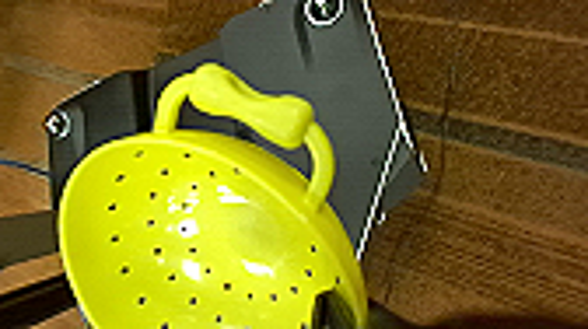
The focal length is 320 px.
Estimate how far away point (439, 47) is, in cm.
66.5
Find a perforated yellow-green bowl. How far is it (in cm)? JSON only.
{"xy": [204, 246], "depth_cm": 15.0}
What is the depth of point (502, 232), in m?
0.64
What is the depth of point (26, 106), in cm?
103.5
